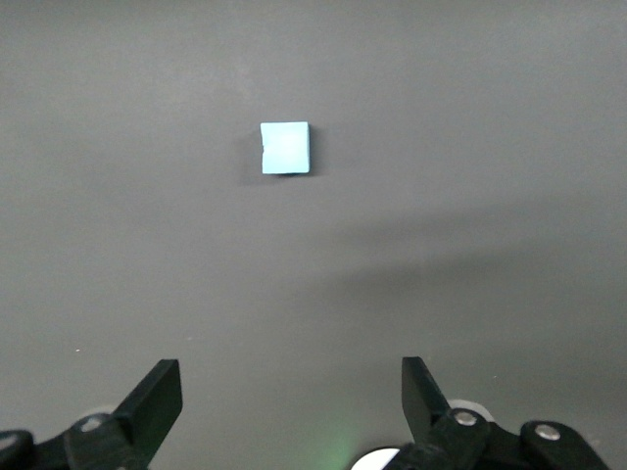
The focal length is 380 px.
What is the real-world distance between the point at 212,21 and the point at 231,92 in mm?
90

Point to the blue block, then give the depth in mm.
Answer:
[286,149], 482 mm

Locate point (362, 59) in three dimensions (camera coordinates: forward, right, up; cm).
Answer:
(50.1, 6.1, 23.9)

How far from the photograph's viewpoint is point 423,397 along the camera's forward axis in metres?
0.120

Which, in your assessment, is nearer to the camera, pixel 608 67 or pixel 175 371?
pixel 175 371

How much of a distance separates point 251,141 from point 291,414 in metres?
0.449

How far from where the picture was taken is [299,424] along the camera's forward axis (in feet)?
2.112

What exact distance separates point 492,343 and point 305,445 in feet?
1.181

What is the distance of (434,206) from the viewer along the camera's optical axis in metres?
0.550

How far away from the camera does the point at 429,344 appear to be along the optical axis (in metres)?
0.606

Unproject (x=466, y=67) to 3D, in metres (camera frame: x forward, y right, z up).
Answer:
(0.503, 0.200, 0.230)

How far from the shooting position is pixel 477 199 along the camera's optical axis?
0.548 metres

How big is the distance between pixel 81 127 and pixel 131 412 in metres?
0.529

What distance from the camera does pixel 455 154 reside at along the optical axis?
53.2 cm

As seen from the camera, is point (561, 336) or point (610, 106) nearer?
point (610, 106)

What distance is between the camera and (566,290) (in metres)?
0.584

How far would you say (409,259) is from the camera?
57.1 centimetres

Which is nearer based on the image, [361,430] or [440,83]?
[440,83]
